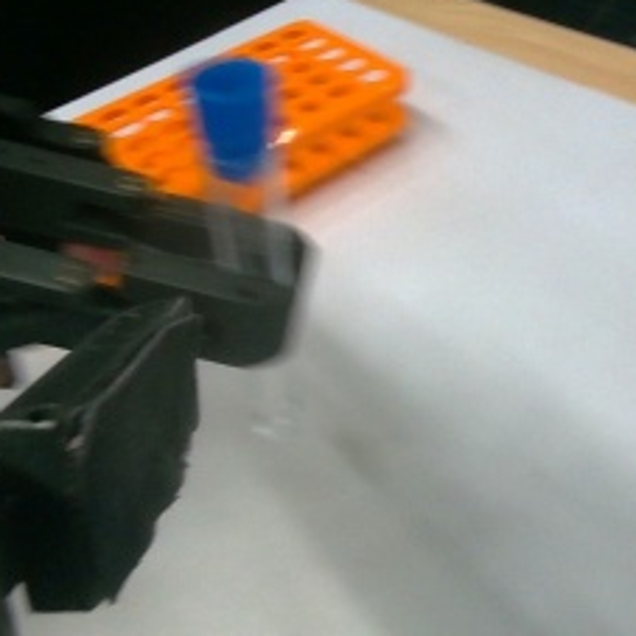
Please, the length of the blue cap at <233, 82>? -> approximately 0.8 inches
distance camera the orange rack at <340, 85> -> approximately 14.6 inches
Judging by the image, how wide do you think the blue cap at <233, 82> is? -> approximately 0.5 inches
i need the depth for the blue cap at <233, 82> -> approximately 4.2 inches
